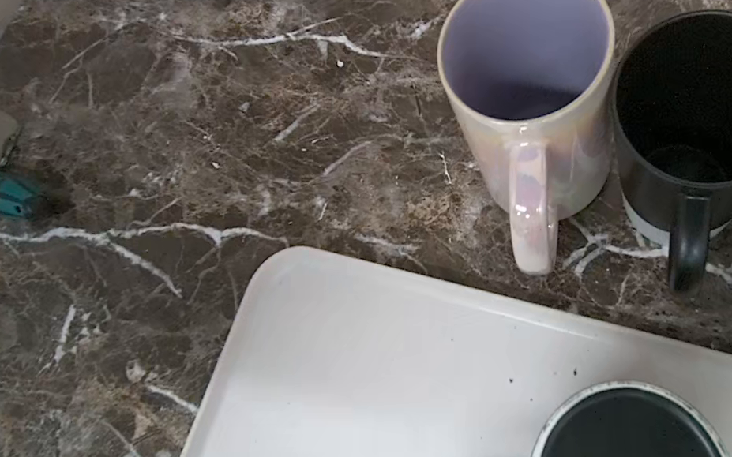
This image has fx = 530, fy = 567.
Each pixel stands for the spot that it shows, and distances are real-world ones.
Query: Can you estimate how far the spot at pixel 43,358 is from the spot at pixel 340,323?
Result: about 23.1 centimetres
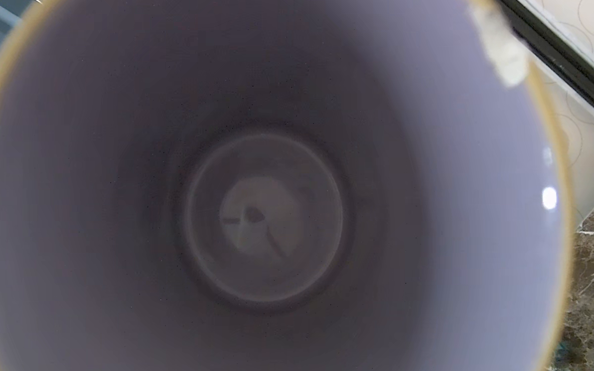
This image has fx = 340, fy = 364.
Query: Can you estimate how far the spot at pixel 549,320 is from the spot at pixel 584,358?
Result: about 53.1 centimetres
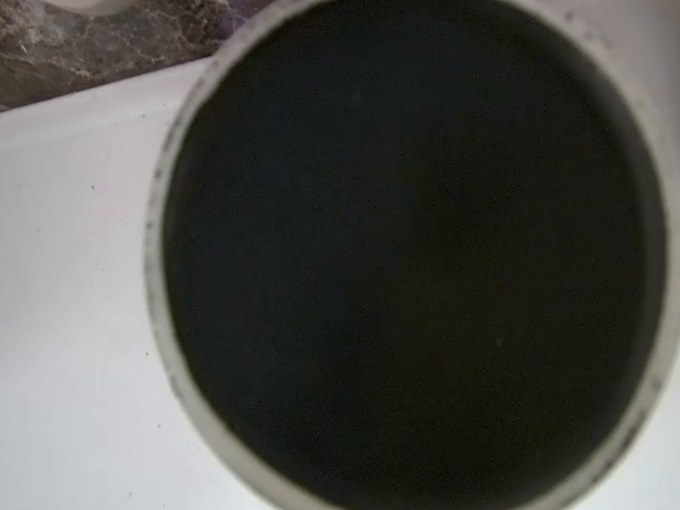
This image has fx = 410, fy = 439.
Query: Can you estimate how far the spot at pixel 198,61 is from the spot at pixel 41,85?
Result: about 7.4 centimetres
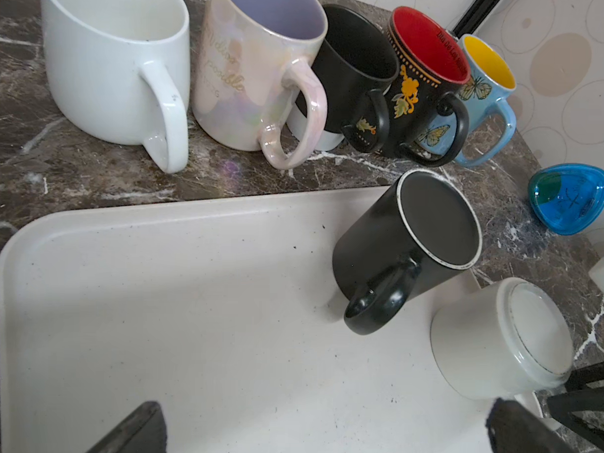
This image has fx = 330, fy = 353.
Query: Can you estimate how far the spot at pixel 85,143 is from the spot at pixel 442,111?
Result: about 31.9 centimetres
